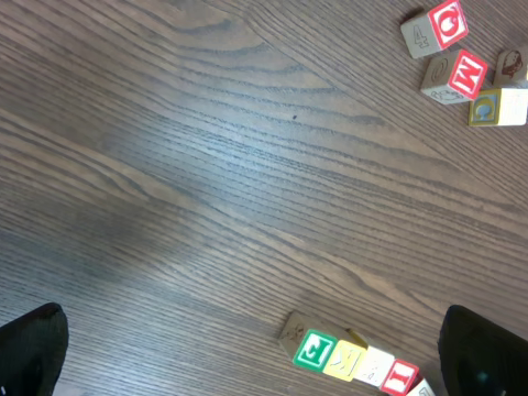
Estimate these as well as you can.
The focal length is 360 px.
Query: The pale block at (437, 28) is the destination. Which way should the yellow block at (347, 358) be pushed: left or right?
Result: right
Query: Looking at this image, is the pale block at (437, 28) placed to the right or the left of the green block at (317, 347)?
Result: right
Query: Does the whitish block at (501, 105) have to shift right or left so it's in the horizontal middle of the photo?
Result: left
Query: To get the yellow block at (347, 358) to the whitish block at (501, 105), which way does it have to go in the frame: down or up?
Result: up
